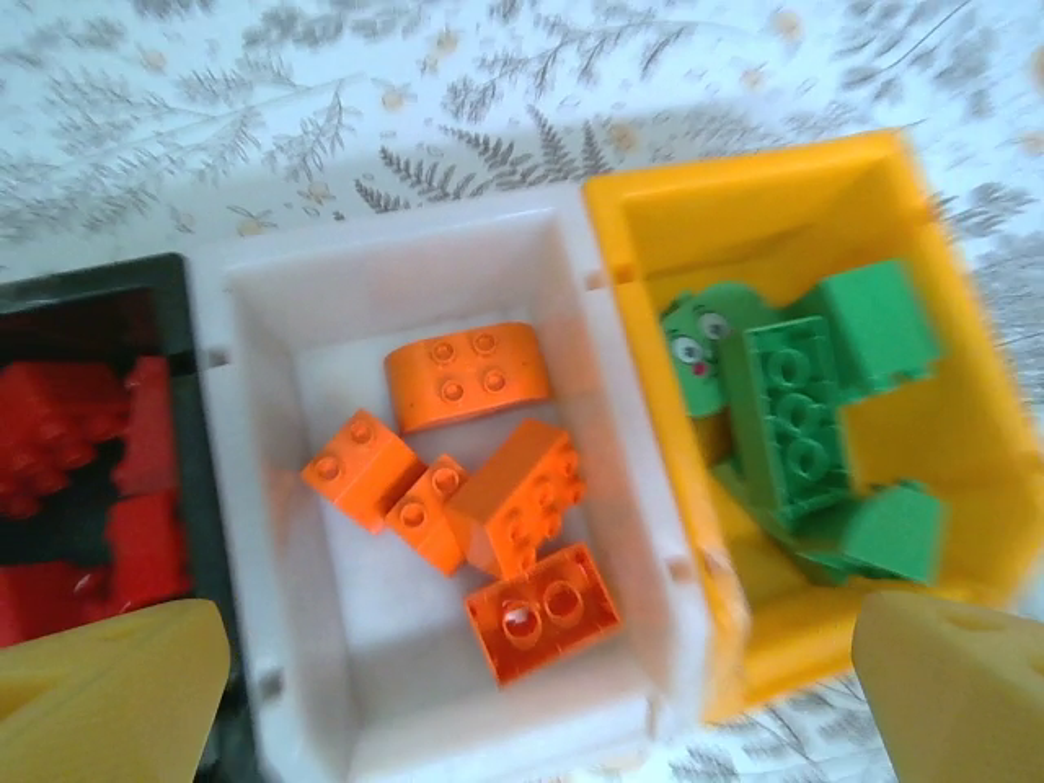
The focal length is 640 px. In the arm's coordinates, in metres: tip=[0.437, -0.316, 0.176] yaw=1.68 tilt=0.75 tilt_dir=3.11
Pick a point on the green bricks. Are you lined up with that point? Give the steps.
Green bricks: pixel (791, 408)
Where the gripper would land, going straight down: (490, 602)
Gap right in the image ≈ 0.103 m
Gap up in the image ≈ 0.063 m
Image right, in the arm's axes = (cos(yaw), sin(yaw)) = (cos(1.68), sin(1.68)) = (-0.109, 0.994)
Image up, in the arm's axes = (-sin(yaw), cos(yaw)) = (-0.994, -0.109)
Move = gap right · image right + gap up · image up = 0.103 · (-0.109, 0.994) + 0.063 · (-0.994, -0.109) = (-0.074, 0.096) m
Target = tip + move = (0.437, -0.316) + (-0.074, 0.096) = (0.363, -0.220) m
Length of the move = √((-0.074)² + 0.096²) = 0.121 m
Lined up (within 0.02 m)? 0.121 ≥ 0.02, so no
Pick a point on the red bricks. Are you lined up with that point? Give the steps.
Red bricks: pixel (82, 426)
Where the gripper would land, going straight down: (490, 602)
Gap right in the image ≈ -0.134 m
Gap up in the image ≈ 0.057 m
Image right, in the arm's axes = (cos(yaw), sin(yaw)) = (cos(1.68), sin(1.68)) = (-0.109, 0.994)
Image up, in the arm's axes = (-sin(yaw), cos(yaw)) = (-0.994, -0.109)
Move = gap right · image right + gap up · image up = -0.134 · (-0.109, 0.994) + 0.057 · (-0.994, -0.109) = (-0.042, -0.139) m
Target = tip + move = (0.437, -0.316) + (-0.042, -0.139) = (0.395, -0.455) m
Length of the move = √((-0.042)² + (-0.139)²) = 0.145 m
Lined up (within 0.02 m)? 0.145 ≥ 0.02, so no
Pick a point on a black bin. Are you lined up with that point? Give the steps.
Black bin: pixel (97, 281)
Where the gripper would land, going straight down: (490, 602)
Gap right in the image ≈ -0.116 m
Gap up in the image ≈ 0.090 m
Image right, in the arm's axes = (cos(yaw), sin(yaw)) = (cos(1.68), sin(1.68)) = (-0.109, 0.994)
Image up, in the arm's axes = (-sin(yaw), cos(yaw)) = (-0.994, -0.109)
Move = gap right · image right + gap up · image up = -0.116 · (-0.109, 0.994) + 0.090 · (-0.994, -0.109) = (-0.077, -0.125) m
Target = tip + move = (0.437, -0.316) + (-0.077, -0.125) = (0.360, -0.441) m
Length of the move = √((-0.077)² + (-0.125)²) = 0.147 m
Lined up (within 0.02 m)? 0.147 ≥ 0.02, so no
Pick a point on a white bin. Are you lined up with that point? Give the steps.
White bin: pixel (309, 374)
Where the gripper would land, going straight down: (490, 602)
Gap right in the image ≈ -0.072 m
Gap up in the image ≈ 0.087 m
Image right, in the arm's axes = (cos(yaw), sin(yaw)) = (cos(1.68), sin(1.68)) = (-0.109, 0.994)
Image up, in the arm's axes = (-sin(yaw), cos(yaw)) = (-0.994, -0.109)
Move = gap right · image right + gap up · image up = -0.072 · (-0.109, 0.994) + 0.087 · (-0.994, -0.109) = (-0.079, -0.081) m
Target = tip + move = (0.437, -0.316) + (-0.079, -0.081) = (0.358, -0.397) m
Length of the move = √((-0.079)² + (-0.081)²) = 0.113 m
Lined up (within 0.02 m)? 0.113 ≥ 0.02, so no
